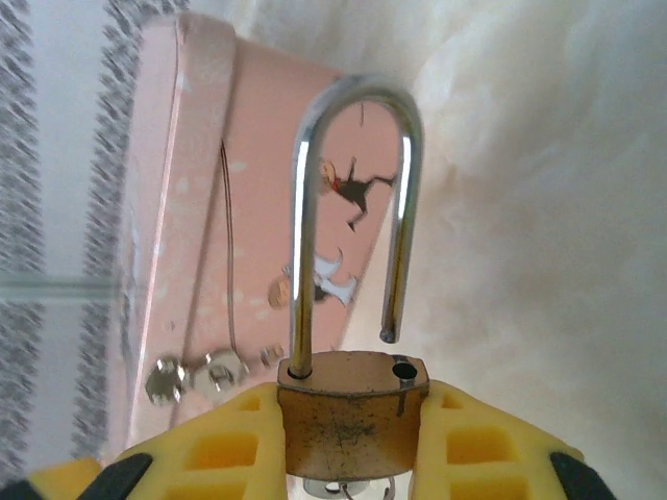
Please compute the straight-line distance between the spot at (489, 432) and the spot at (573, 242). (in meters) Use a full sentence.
Taking depth into account, the spot at (489, 432) and the spot at (573, 242) are 0.058m apart.

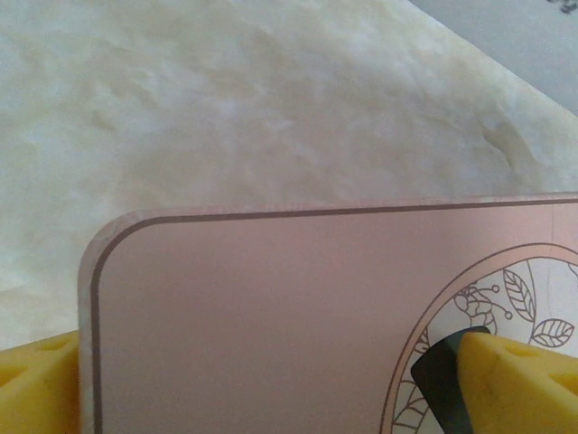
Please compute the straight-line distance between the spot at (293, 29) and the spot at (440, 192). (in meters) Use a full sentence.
Taking depth into account, the spot at (293, 29) and the spot at (440, 192) are 0.127m apart.

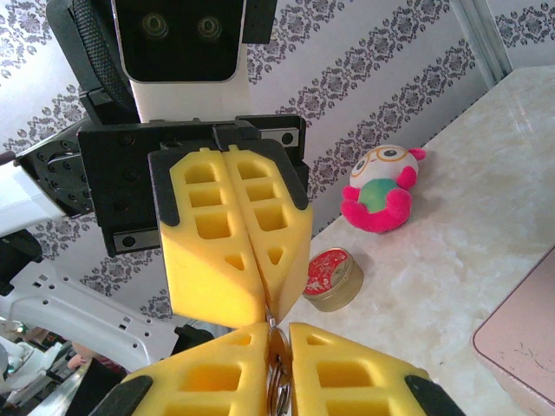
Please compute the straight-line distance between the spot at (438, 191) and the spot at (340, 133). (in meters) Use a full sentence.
Taking depth into account, the spot at (438, 191) and the spot at (340, 133) are 0.248m apart.

